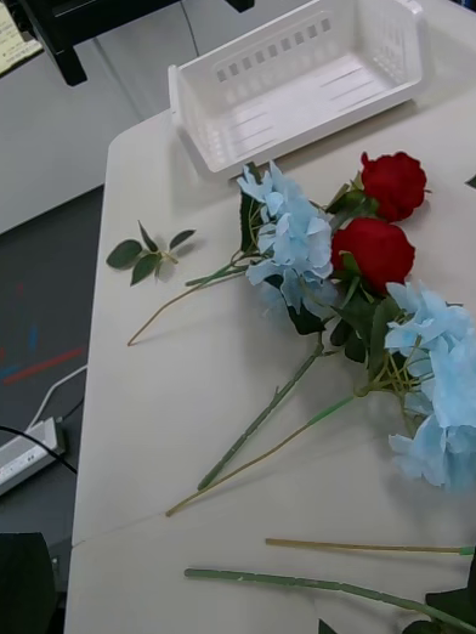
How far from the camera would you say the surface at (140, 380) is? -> Approximately 0.541 metres.
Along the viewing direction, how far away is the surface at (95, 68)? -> Approximately 2.132 metres.
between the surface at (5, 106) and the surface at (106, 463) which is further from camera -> The surface at (5, 106).
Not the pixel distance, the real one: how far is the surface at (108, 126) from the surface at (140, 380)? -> Approximately 2.121 metres.
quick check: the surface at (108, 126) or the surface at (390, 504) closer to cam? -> The surface at (390, 504).
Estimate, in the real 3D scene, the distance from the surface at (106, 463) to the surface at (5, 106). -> Approximately 2.198 metres.
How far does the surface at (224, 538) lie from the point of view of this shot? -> Approximately 0.392 metres.
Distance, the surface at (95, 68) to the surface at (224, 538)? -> Approximately 2.262 metres.
